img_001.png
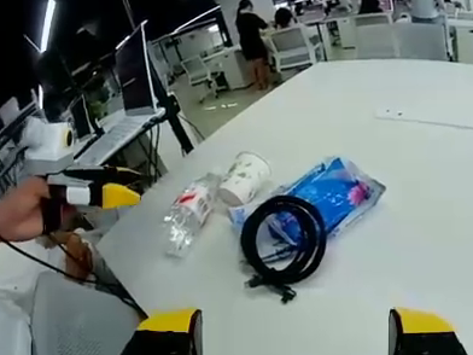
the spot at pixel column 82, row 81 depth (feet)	15.1
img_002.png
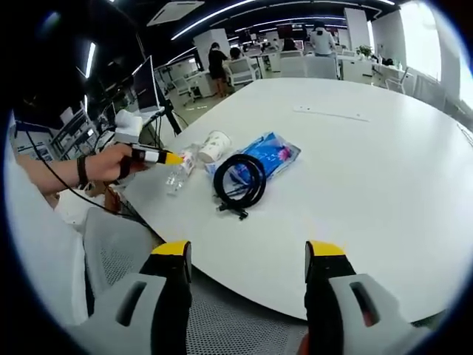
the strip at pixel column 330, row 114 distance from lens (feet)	1.6
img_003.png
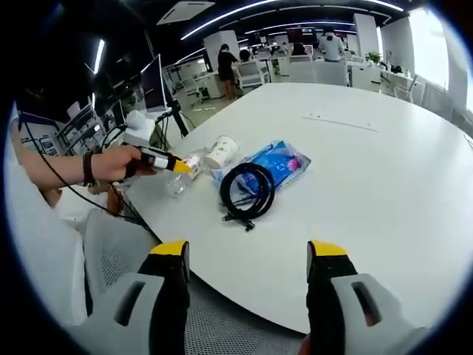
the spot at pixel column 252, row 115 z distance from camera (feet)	2.1
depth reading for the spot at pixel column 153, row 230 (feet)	1.0
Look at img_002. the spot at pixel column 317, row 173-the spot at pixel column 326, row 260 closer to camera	spot at pixel column 326, row 260
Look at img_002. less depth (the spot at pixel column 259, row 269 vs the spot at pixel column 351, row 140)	spot at pixel column 259, row 269
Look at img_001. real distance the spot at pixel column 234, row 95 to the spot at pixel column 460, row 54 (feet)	11.6
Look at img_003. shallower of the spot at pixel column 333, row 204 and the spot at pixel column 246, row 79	spot at pixel column 333, row 204
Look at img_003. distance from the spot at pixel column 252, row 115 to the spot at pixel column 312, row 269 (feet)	2.1
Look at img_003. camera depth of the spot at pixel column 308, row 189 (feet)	1.0
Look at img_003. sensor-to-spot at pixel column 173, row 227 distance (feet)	1.0
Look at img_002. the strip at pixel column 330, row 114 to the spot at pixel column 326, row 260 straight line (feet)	1.8
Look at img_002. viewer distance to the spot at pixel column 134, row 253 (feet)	0.7
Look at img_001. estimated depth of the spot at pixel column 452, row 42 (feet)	6.0
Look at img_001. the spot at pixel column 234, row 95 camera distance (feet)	14.3
